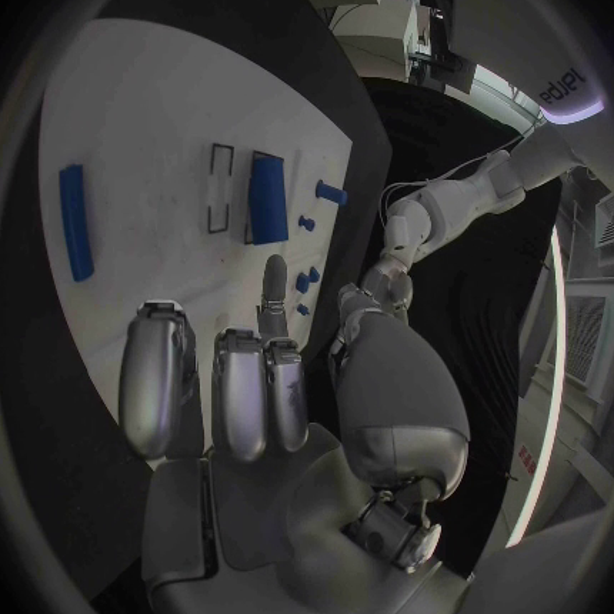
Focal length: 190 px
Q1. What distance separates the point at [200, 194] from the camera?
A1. About 4.9 in.

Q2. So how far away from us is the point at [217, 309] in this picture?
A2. About 7.2 in.

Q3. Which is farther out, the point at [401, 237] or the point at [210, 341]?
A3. The point at [401, 237].

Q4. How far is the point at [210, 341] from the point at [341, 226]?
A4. About 12.8 in.

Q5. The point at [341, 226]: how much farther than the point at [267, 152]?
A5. About 9.4 in.

